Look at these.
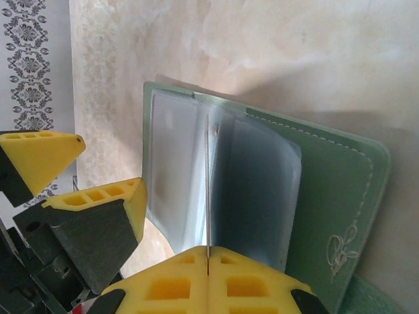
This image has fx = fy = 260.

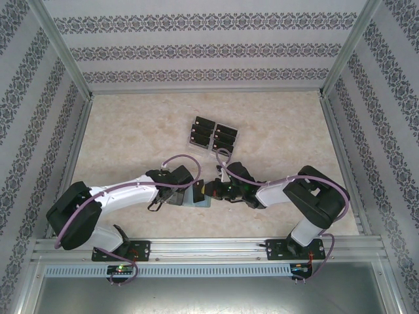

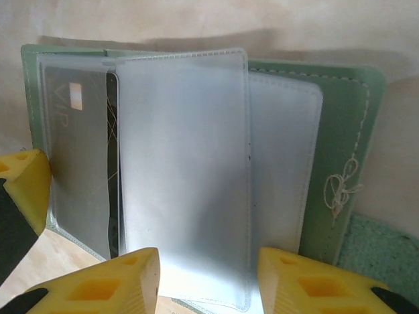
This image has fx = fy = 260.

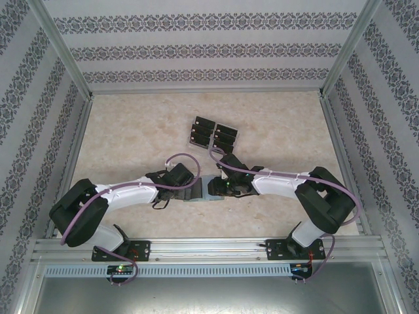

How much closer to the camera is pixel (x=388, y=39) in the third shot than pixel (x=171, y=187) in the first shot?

94 millimeters

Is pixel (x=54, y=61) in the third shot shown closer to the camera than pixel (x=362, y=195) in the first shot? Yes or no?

no

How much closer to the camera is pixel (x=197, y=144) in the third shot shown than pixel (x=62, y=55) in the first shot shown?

453 millimeters

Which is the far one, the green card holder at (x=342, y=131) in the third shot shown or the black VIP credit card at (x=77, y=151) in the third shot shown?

the black VIP credit card

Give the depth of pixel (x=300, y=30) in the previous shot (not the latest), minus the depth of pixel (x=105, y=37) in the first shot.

-217 millimeters

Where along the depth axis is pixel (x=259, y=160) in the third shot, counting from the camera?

85 millimeters

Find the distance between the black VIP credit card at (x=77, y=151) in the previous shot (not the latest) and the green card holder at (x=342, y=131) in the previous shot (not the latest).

110 millimeters

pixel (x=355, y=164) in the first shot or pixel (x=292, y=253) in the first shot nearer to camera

pixel (x=355, y=164) in the first shot

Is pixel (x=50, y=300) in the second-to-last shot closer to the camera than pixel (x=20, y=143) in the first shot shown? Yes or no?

yes

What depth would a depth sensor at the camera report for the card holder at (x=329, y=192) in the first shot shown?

83 millimeters

